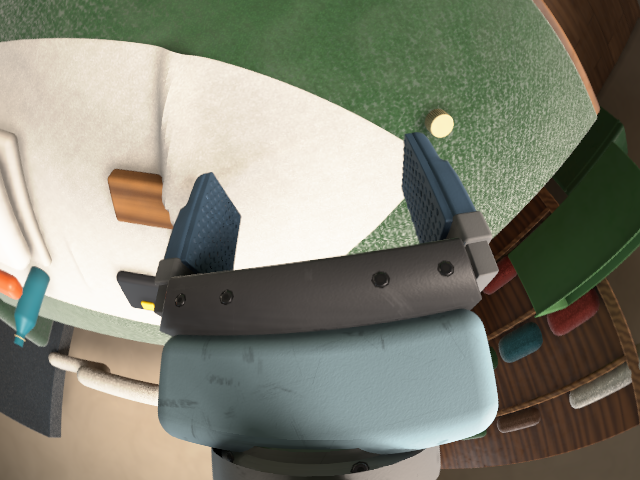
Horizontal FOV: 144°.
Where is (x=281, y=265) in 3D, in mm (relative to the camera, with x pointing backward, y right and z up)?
(-71, -11, -7)

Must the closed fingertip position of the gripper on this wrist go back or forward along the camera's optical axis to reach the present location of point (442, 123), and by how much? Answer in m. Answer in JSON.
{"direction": "forward", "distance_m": 0.119}

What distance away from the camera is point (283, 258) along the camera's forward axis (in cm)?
43.3

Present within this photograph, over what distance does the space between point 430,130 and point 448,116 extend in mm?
28

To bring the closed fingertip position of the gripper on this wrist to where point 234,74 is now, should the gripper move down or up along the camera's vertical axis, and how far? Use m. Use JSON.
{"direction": "up", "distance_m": 0.124}

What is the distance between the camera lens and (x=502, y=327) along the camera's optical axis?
1.092 meters

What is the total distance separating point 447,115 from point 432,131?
0.027m

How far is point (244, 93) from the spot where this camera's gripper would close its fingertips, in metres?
0.156

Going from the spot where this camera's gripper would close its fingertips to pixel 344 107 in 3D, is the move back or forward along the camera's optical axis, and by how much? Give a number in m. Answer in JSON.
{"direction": "forward", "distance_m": 0.114}

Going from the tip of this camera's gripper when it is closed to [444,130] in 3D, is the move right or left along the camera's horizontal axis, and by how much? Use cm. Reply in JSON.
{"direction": "right", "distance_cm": 14.9}

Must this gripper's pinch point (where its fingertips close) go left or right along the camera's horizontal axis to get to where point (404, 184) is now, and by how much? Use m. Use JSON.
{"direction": "right", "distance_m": 0.048}

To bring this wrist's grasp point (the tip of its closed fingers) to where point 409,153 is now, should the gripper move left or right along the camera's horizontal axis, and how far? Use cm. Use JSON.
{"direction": "right", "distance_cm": 4.3}

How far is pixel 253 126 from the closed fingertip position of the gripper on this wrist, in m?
0.160

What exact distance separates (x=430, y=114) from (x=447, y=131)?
0.029 meters

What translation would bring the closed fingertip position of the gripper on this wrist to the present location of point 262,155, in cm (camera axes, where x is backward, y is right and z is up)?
(-14.4, -6.0, 6.3)

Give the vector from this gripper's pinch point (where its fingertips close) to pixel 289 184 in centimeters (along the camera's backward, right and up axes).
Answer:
(-18.5, -3.4, 3.8)

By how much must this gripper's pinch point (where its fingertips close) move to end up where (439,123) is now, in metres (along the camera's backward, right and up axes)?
(-0.119, 0.139, 0.100)

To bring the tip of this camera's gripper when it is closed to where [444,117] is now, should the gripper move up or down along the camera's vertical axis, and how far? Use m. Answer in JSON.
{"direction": "up", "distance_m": 0.106}

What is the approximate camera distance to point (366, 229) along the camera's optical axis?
1.314ft

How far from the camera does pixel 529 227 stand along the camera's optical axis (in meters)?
1.027
